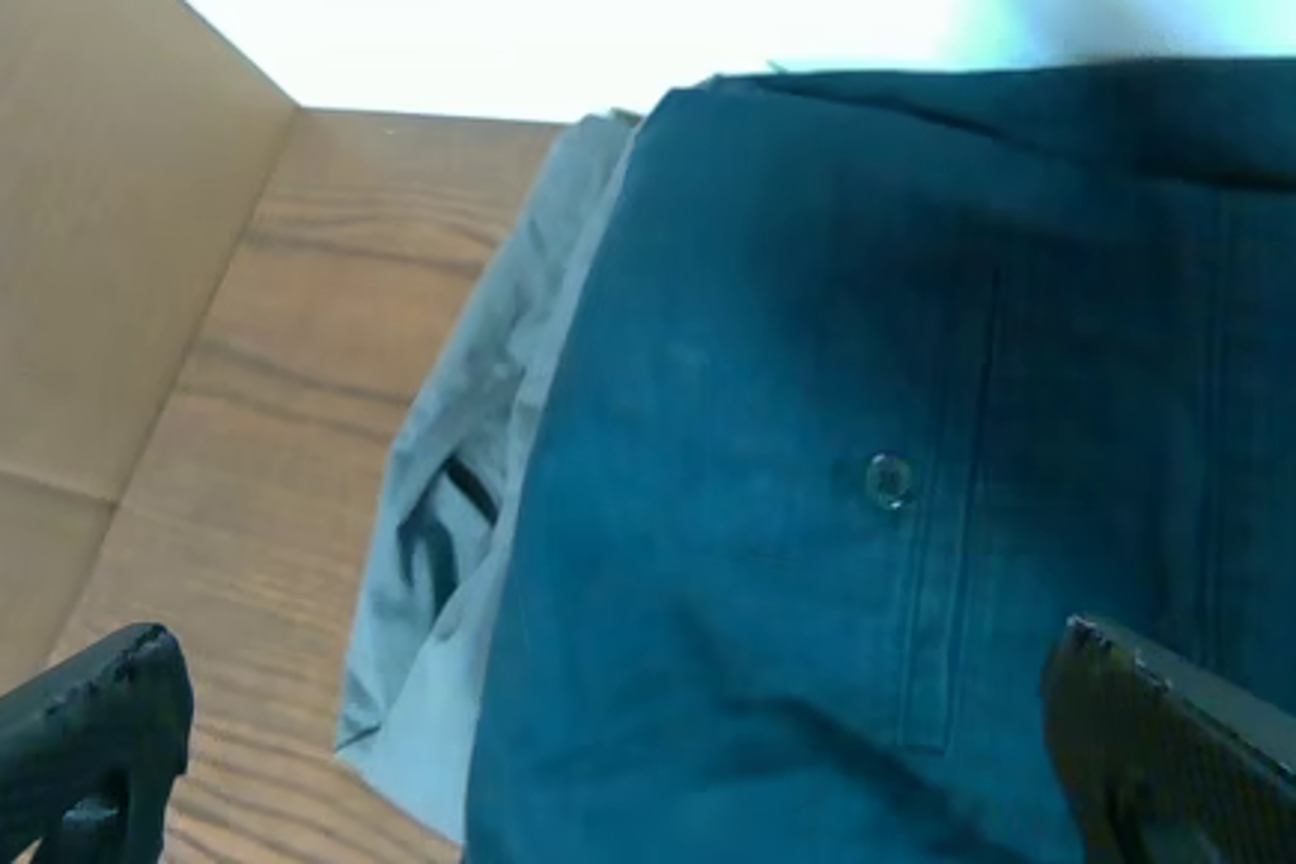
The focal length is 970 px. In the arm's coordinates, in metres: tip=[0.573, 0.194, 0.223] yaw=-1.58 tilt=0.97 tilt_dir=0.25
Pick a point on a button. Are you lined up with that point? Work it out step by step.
Button: at (892, 475)
Where the gripper would land if lowered vertically: (851, 758)
Gap right in the image ≈ 0.018 m
Gap up in the image ≈ 0.070 m
Image right, in the arm's axes = (cos(yaw), sin(yaw)) = (cos(-1.58), sin(-1.58)) = (-0.009, -1.000)
Image up, in the arm's axes = (-sin(yaw), cos(yaw)) = (1.000, -0.009)
Move = gap right × image right + gap up × image up = 0.018 × (-0.009, -1.000) + 0.070 × (1.000, -0.009) = (0.070, -0.019) m
New position = tip + move = (0.573, 0.194) + (0.070, -0.019) = (0.643, 0.175) m
Length of the move = √(0.070² + (-0.019)²) = 0.073 m
Lined up (within 0.02 m)? 0.073 ≥ 0.02, so no
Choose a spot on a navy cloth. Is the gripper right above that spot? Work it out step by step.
Navy cloth: at (1050, 344)
Where the gripper would land if lowered vertically: (851, 758)
Gap right in the image ≈ 0.063 m
Gap up in the image ≈ 0.100 m
Image right, in the arm's axes = (cos(yaw), sin(yaw)) = (cos(-1.58), sin(-1.58)) = (-0.009, -1.000)
Image up, in the arm's axes = (-sin(yaw), cos(yaw)) = (1.000, -0.009)
Move = gap right × image right + gap up × image up = 0.063 × (-0.009, -1.000) + 0.100 × (1.000, -0.009) = (0.099, -0.064) m
New position = tip + move = (0.573, 0.194) + (0.099, -0.064) = (0.672, 0.130) m
Length of the move = √(0.099² + (-0.064)²) = 0.118 m
Lined up (within 0.02 m)? 0.118 ≥ 0.02, so no
